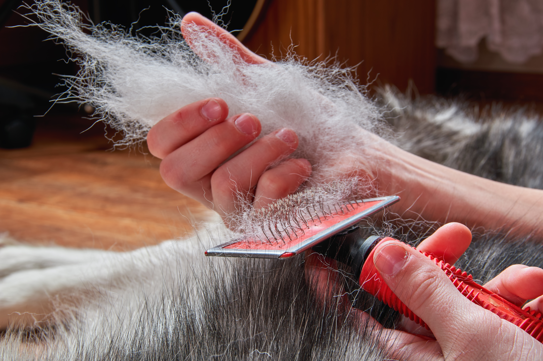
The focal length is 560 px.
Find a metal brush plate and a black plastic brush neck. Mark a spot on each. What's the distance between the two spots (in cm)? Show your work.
Metal brush plate: at (308, 236), depth ≈ 24.6 cm
Black plastic brush neck: at (348, 248), depth ≈ 25.0 cm
Gap across the image ≈ 1.9 cm
Depth gap = 25.0 - 24.6 = 0.4 cm
Total distance = √(gap across the image² + depth gap²) = √(1.9² + 0.4²) = 1.9 cm
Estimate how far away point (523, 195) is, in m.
0.361
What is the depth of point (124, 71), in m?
0.318
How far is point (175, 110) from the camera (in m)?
0.330
